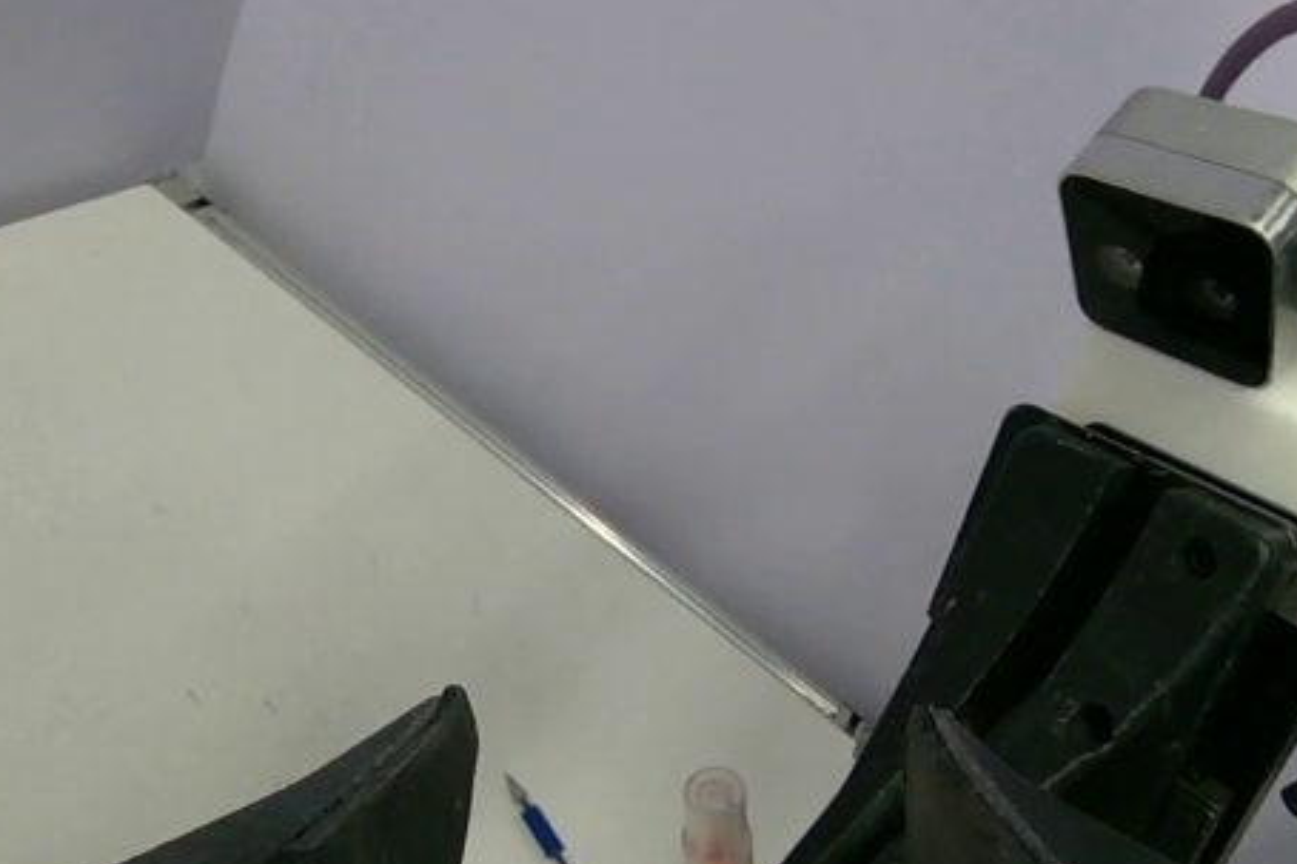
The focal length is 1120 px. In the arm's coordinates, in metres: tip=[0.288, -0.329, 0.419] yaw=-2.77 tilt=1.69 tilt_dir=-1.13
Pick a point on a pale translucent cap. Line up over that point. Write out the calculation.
Pale translucent cap: pixel (716, 808)
Going straight down, the gripper lands: below the picture
Gap right in the picture ~ 0.006 m
Gap up in the picture ~ -0.010 m (measured in the arm's xy plane; from this camera angle, the point appears above the landing spot)
Picture right, in the arm's axes = (cos(yaw), sin(yaw)) = (cos(-2.77), sin(-2.77)) = (-0.932, -0.363)
Picture up, in the arm's axes = (-sin(yaw), cos(yaw)) = (0.363, -0.932)
Move = gap right * picture right + gap up * picture up = 0.006 * (-0.932, -0.363) + (-0.010) * (0.363, -0.932) = (-0.009, 0.007) m
Target = tip + move = (0.288, -0.329) + (-0.009, 0.007) = (0.279, -0.322) m
Length of the move = sqrt((-0.009)**2 + 0.007**2) = 0.011 m
Already lined up (within 0.02 m)? 0.011 < 0.02, so yes
